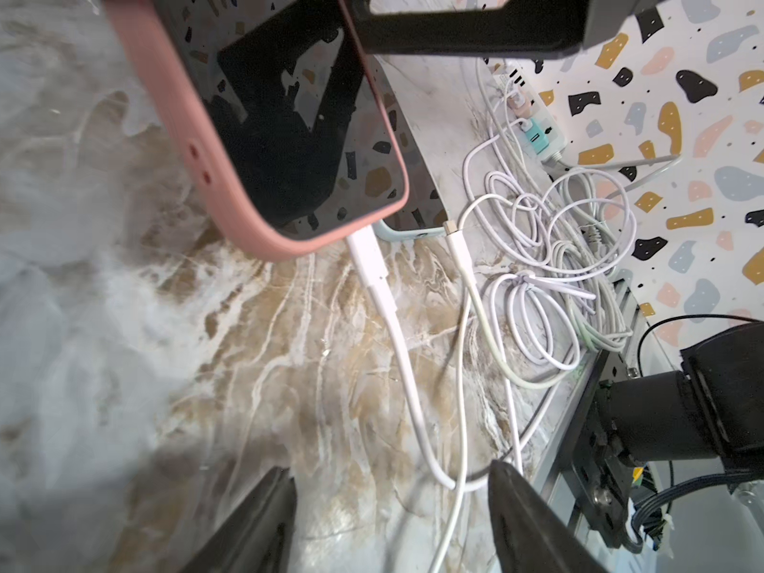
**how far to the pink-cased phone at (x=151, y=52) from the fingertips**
About 0.105m.

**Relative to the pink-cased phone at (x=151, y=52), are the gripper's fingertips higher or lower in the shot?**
Lower.

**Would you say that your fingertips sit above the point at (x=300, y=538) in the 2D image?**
Yes.

